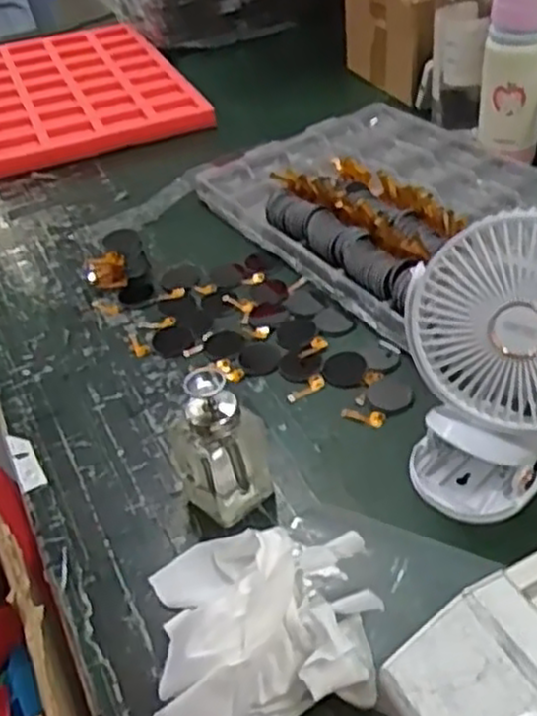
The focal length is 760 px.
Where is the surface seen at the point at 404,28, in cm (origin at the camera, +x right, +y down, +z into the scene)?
(20.2, -48.8, 113.2)

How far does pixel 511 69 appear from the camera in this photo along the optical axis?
897 mm

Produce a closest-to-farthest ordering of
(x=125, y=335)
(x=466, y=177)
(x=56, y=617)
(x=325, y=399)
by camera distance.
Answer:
1. (x=56, y=617)
2. (x=325, y=399)
3. (x=125, y=335)
4. (x=466, y=177)

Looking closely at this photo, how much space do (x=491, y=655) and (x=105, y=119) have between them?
111.2 centimetres

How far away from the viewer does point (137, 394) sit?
703mm

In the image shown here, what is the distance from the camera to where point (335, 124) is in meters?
1.06

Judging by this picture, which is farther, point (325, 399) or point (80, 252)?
point (80, 252)

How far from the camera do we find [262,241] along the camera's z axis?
2.820ft

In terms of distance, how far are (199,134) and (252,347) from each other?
58.4 centimetres

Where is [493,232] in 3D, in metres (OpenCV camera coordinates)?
(0.147, -0.082, 0.492)

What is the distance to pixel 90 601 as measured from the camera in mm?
536

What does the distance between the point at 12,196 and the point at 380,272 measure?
2.142ft

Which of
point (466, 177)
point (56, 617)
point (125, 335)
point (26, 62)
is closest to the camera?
point (56, 617)

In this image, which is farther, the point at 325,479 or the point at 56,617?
the point at 325,479

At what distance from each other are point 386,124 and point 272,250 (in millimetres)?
329

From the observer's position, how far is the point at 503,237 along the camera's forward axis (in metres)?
0.49

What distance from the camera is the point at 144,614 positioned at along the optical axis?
20.56 inches

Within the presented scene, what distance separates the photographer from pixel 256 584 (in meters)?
0.45

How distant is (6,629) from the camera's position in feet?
2.08

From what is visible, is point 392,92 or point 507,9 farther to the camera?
point 392,92

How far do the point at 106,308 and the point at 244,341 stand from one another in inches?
6.97

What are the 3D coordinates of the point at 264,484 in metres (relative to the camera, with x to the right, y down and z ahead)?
(-0.003, 0.098, 0.583)
